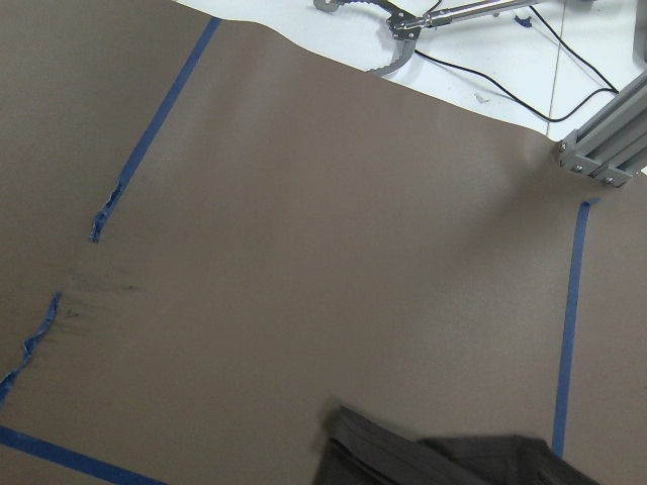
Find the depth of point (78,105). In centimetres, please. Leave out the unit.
40.7
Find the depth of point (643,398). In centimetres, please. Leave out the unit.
39.0
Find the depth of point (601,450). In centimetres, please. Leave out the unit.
36.9
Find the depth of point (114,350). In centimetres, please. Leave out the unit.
34.1
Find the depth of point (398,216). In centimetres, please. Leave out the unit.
41.7
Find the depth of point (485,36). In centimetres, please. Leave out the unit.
66.2
